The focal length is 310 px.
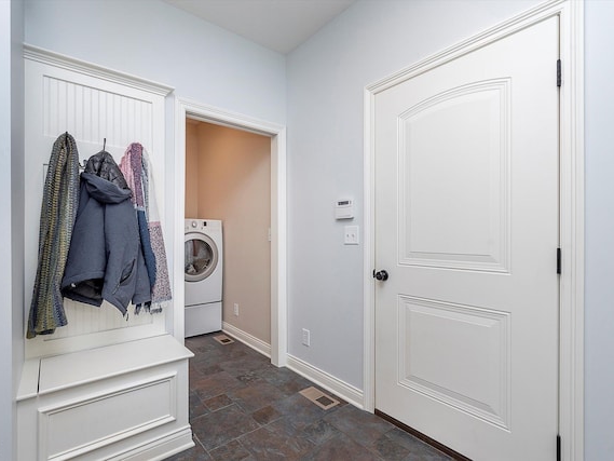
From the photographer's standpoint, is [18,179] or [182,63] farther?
[182,63]

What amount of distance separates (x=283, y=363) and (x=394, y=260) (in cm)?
139

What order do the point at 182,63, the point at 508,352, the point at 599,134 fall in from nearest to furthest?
the point at 599,134 → the point at 508,352 → the point at 182,63

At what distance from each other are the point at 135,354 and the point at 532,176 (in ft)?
6.81

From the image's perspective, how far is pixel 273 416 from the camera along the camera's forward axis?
1898mm

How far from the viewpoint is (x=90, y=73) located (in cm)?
173

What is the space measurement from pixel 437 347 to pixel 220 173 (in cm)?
297

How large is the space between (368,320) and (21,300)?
1825mm

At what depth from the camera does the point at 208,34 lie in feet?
7.33

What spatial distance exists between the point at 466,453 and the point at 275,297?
1.58 m

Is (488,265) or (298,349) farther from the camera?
(298,349)

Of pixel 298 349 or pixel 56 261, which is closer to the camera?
pixel 56 261

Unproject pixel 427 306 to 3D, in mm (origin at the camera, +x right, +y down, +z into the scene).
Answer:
(637, 399, 1683)

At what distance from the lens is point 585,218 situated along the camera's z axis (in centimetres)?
120

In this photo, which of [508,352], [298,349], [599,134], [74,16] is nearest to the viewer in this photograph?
[599,134]

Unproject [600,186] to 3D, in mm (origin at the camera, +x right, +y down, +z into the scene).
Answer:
(1060, -160, 1172)

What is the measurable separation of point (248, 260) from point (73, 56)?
2.07 meters

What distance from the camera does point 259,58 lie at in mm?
2502

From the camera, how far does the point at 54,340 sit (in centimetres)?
163

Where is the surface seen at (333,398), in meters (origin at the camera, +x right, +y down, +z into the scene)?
(0.18, 1.13, 2.12)

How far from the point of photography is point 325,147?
7.52 ft

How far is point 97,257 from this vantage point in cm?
152

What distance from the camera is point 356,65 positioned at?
6.74 feet
